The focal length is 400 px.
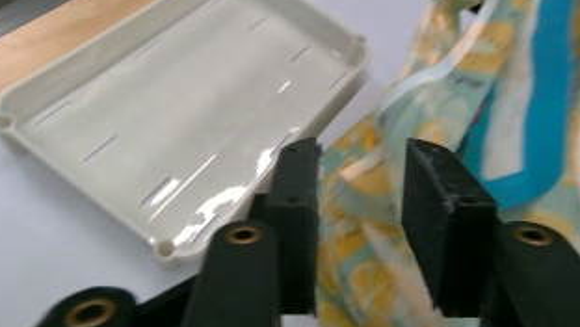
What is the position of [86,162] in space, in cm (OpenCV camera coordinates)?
(-17.5, -0.1, 36.3)

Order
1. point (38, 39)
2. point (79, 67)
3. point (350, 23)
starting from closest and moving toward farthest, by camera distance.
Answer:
1. point (79, 67)
2. point (38, 39)
3. point (350, 23)

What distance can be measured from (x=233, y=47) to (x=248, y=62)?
25mm

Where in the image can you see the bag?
(521, 84)

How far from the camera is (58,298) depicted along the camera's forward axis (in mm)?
314

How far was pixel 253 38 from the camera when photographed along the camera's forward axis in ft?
1.557

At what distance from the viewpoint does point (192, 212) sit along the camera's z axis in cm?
36.2

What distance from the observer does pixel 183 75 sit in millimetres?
429

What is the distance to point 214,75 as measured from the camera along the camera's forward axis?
439 millimetres

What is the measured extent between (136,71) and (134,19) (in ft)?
0.163

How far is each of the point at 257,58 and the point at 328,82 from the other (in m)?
0.085

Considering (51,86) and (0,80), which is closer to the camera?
(51,86)

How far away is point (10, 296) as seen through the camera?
30.8 centimetres

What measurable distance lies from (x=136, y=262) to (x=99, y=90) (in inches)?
6.83

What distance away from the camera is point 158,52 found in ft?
1.430

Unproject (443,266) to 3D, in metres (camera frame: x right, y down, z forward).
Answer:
(0.030, 0.020, 0.077)

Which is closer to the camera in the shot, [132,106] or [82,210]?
[82,210]

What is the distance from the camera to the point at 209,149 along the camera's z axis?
39.5 centimetres
